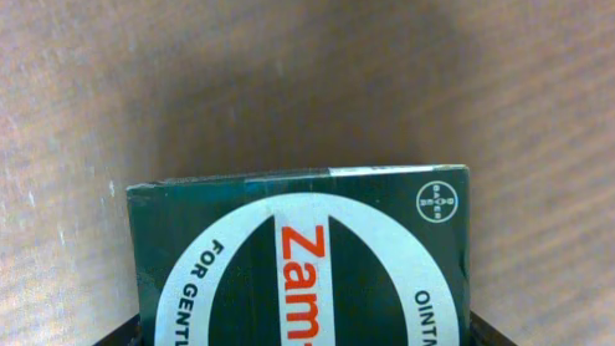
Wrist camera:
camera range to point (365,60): 0.10 meters
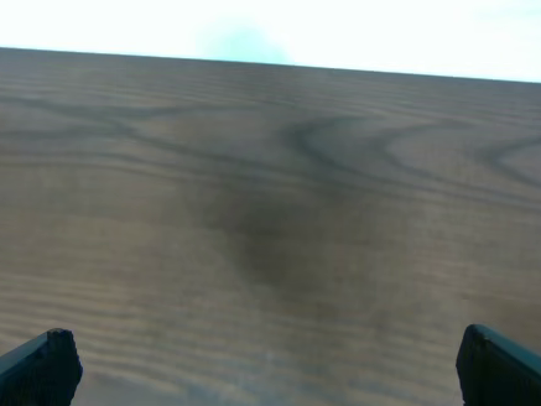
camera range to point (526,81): 0.45 meters
